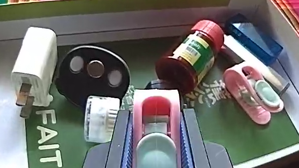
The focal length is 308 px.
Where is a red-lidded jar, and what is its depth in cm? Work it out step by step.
Position in the image: (190, 54)
Edges: (180, 43), (208, 71)
Apparent size = √((208 - 180)² + (71 - 43)²) = 40 px
Physical size ≈ 2.7 cm
Distance from the camera = focal length · physical size / apparent size = 308 · 2.7 / 40 = 20.8 cm
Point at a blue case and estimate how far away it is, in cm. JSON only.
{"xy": [252, 39], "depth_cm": 25.1}
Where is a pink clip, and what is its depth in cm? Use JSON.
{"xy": [156, 157], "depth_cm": 10.3}
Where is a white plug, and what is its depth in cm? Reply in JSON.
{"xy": [35, 67], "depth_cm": 17.1}
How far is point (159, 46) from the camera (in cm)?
24.8
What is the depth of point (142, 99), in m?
0.118
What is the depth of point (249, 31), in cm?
25.7
